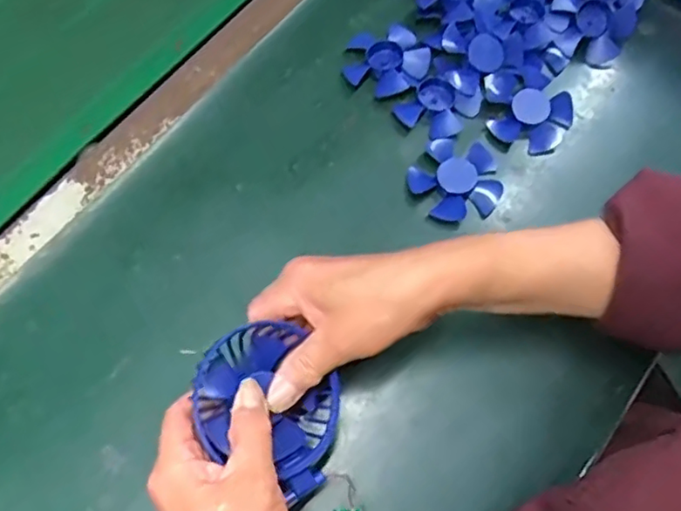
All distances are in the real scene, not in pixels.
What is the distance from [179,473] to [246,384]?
0.059 m

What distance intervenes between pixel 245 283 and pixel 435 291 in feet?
0.555

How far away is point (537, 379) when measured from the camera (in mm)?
421

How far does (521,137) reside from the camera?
0.495 m

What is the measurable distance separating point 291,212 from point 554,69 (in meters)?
0.265

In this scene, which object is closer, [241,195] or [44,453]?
[44,453]

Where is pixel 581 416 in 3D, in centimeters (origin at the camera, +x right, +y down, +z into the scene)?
(16.6, 11.1, 41.3)

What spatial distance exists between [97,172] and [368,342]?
0.897 ft

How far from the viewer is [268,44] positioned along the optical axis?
50.9 cm

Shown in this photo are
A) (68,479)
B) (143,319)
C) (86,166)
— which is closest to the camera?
(68,479)

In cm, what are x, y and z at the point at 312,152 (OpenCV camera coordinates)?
(-2.3, -8.5, 49.1)

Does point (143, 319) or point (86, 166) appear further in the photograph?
point (86, 166)

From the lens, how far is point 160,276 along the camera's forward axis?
0.447 m

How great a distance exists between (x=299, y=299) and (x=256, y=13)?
296 millimetres

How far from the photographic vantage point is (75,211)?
46.4 centimetres

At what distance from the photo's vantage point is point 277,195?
473 mm

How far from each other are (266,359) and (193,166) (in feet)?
0.591

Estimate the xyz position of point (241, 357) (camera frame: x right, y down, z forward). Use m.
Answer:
(-0.062, 0.063, 0.373)

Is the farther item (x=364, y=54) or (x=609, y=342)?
(x=364, y=54)

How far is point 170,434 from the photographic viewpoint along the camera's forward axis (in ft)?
1.097

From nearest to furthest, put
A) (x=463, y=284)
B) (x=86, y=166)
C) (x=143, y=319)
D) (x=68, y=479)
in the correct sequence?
(x=463, y=284) → (x=68, y=479) → (x=143, y=319) → (x=86, y=166)

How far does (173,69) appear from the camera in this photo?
52.3 centimetres

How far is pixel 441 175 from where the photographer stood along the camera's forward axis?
47.0cm
